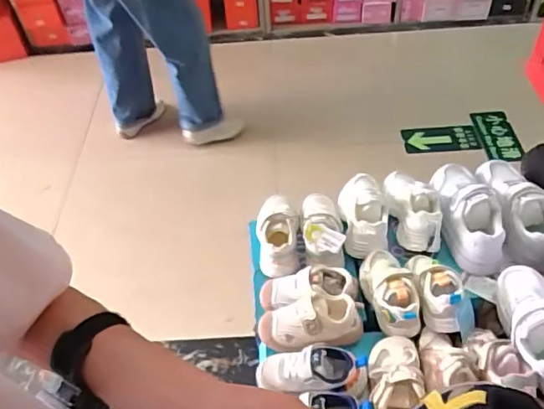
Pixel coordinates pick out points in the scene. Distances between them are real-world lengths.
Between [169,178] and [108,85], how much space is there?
459 millimetres

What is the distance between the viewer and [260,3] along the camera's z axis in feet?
8.81

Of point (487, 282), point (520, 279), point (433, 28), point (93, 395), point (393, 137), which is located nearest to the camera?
point (93, 395)

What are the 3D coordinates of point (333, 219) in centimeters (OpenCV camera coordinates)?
(11.3, 2.7, 94.1)

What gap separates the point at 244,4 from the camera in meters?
2.67

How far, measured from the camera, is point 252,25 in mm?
2776

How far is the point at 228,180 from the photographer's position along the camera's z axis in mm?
2152

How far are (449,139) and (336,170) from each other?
1.551 feet

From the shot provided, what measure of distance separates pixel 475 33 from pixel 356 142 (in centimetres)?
88.7

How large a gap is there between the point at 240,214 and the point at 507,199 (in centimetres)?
134.4

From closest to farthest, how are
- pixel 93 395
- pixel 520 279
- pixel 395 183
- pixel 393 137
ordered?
pixel 93 395, pixel 520 279, pixel 395 183, pixel 393 137

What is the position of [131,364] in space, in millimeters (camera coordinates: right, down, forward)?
(-108, 123, 393)

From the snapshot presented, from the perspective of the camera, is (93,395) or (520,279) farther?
(520,279)

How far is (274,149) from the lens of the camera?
211.8 cm

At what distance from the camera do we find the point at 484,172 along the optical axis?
39.75 inches

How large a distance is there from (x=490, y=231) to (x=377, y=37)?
1.83 metres

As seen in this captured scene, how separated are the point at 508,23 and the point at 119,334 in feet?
8.04

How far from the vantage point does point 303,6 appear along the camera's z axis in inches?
103.06

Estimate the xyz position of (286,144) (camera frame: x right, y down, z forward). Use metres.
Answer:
(0.060, -0.247, 2.109)

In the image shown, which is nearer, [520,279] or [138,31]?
[520,279]

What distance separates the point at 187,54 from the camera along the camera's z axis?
6.084 feet

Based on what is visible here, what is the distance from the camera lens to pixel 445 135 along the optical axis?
6.793 ft

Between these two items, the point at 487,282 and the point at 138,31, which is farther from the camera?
the point at 138,31
